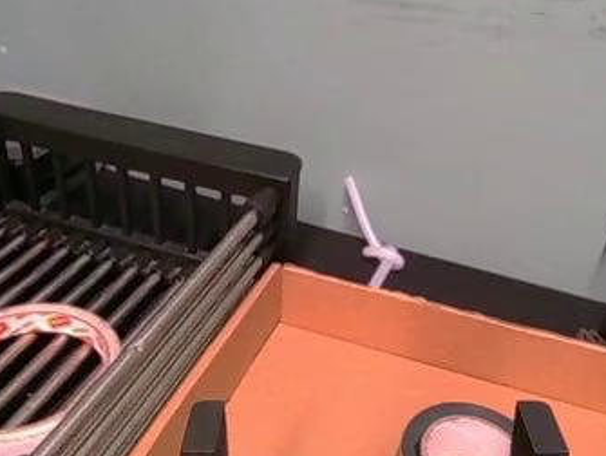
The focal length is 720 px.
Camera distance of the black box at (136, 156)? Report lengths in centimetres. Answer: 40.9
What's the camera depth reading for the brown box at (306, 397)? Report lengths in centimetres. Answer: 36.9
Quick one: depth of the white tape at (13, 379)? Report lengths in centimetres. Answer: 35.7
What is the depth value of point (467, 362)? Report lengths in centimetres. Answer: 37.9
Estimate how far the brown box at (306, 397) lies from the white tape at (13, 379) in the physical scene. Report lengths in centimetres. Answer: 14.4
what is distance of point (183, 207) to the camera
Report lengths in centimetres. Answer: 43.6
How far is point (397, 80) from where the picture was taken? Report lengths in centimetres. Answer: 44.0
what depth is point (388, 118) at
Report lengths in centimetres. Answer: 45.4
